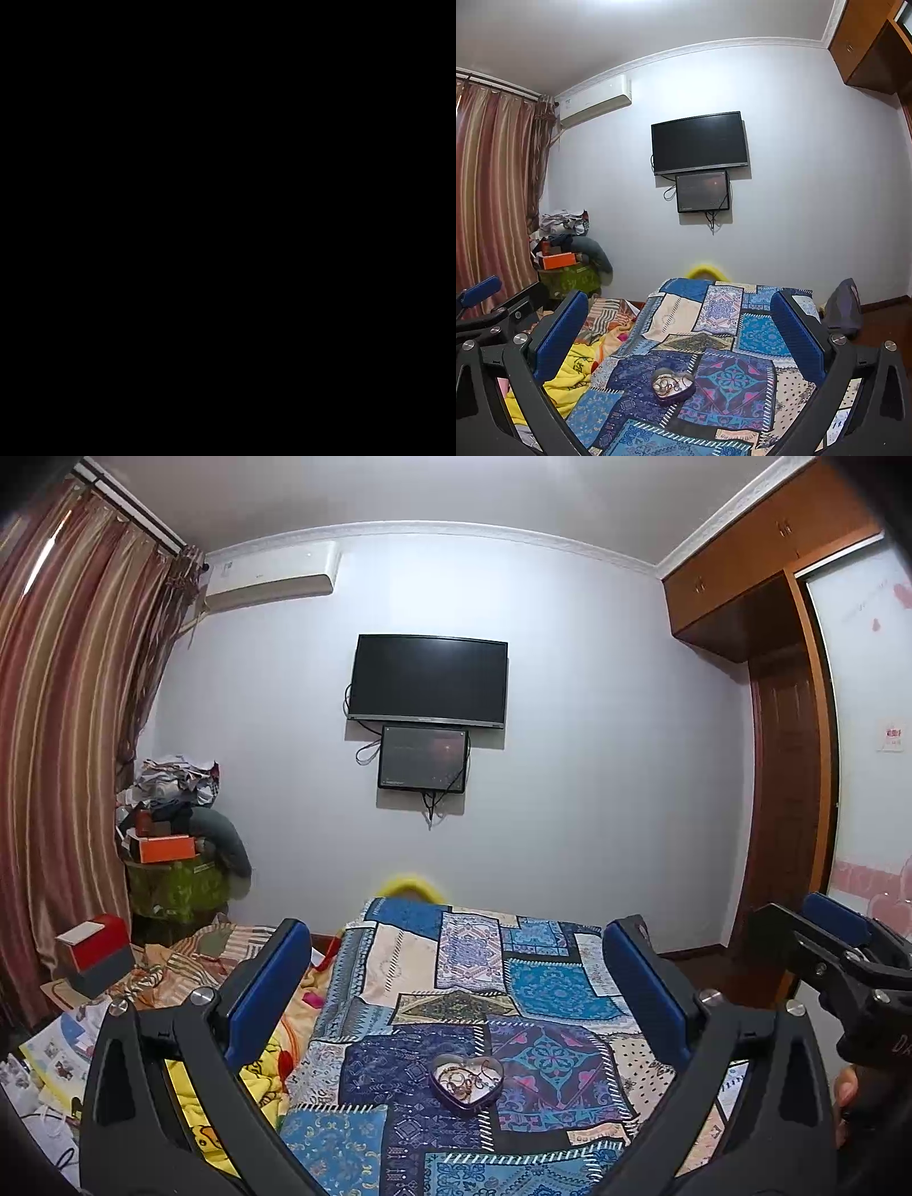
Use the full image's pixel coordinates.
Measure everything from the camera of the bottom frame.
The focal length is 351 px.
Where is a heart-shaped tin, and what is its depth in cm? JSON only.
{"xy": [466, 1078], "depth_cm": 38.0}
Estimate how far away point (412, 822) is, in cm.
166.2
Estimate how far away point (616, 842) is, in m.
1.722
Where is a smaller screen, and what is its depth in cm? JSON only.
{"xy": [423, 756], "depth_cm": 156.2}
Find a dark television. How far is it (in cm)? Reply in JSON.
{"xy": [428, 679], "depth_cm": 153.5}
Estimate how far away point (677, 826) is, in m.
1.736
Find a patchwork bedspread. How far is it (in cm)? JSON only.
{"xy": [547, 981], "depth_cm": 80.4}
